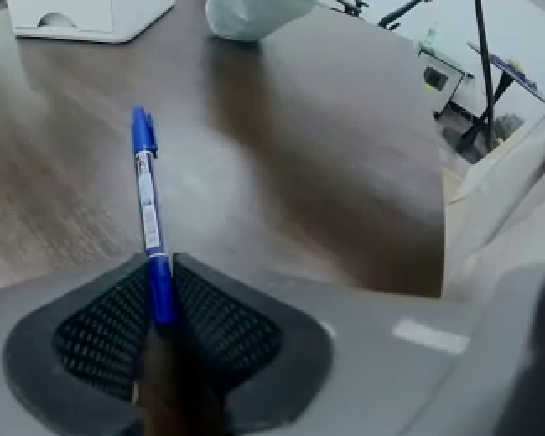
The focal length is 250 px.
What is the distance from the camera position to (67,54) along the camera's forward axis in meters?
0.173

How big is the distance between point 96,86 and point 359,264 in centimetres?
23.7

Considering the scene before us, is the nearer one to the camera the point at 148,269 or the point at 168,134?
the point at 148,269

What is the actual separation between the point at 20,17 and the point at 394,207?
46.5cm

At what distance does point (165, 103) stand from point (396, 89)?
299 mm

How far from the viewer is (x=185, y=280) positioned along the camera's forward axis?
0.350 ft

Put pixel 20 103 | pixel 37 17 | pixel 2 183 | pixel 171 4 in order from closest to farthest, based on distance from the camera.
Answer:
pixel 2 183 < pixel 20 103 < pixel 37 17 < pixel 171 4

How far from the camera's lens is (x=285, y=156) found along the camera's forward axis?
0.591 feet

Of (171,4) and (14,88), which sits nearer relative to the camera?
(14,88)

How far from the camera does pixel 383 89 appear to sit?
0.996 ft

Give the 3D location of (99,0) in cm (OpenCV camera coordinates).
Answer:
(-17.2, -23.4, 16.1)

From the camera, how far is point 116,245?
4.26 inches

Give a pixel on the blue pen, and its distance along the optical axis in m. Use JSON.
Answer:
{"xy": [143, 186], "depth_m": 0.121}

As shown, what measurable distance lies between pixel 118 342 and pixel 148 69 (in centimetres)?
23.1

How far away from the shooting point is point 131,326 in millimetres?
97

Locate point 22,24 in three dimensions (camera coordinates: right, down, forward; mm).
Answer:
(-312, -242, 150)

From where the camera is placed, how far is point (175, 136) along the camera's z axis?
158 millimetres

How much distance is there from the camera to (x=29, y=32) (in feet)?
0.536
